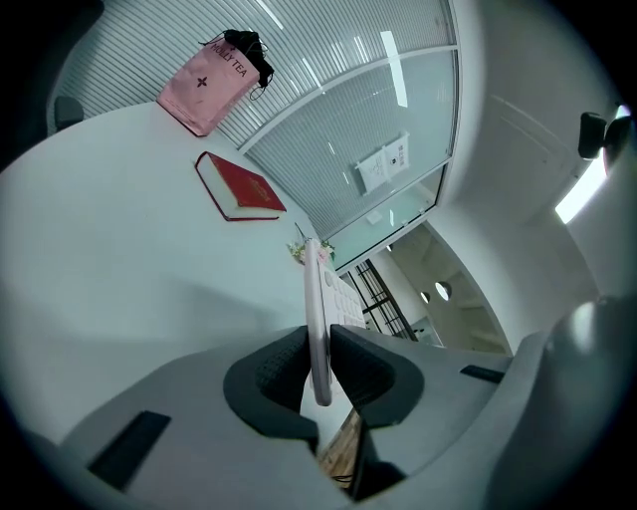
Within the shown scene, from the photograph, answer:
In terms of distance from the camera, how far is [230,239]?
0.272 m

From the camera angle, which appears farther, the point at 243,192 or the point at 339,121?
the point at 339,121

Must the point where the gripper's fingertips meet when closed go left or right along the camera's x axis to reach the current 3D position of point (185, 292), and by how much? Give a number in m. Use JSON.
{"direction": "left", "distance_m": 0.168}

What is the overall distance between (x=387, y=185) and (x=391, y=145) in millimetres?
405

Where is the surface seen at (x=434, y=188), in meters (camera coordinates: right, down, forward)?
(1.638, -0.928, 1.700)

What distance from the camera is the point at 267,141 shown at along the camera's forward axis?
0.656m

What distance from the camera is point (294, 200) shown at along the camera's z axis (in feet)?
3.385

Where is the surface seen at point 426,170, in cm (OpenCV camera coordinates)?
(114.0, -88.1, 125.3)

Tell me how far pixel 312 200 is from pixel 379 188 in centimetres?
65.8

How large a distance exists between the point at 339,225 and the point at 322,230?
0.188m

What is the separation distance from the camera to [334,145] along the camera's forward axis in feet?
2.656

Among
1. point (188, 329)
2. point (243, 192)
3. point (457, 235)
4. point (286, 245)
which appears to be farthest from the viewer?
point (457, 235)

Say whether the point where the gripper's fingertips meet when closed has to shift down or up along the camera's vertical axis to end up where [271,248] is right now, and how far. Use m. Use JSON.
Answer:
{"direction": "up", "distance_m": 0.070}

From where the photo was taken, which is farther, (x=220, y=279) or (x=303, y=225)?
(x=303, y=225)

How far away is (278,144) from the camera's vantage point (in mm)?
691

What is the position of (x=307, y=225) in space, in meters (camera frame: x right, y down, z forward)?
(-0.066, -0.183, 0.925)

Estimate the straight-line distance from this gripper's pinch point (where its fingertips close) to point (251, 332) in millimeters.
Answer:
148

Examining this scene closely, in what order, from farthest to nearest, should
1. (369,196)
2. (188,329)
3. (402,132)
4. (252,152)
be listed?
(369,196) > (402,132) > (252,152) > (188,329)

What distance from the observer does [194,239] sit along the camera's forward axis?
0.643ft

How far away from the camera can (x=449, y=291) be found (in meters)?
2.983

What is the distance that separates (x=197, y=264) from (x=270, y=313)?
0.474ft

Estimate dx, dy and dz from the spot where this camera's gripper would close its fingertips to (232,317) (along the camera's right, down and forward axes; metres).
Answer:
(-0.127, 0.034, 0.075)

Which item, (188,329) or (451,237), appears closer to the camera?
(188,329)

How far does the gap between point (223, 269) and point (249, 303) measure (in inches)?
2.72

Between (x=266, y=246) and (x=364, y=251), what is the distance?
87.01 inches

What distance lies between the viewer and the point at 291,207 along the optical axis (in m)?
0.849

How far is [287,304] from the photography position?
0.310 m
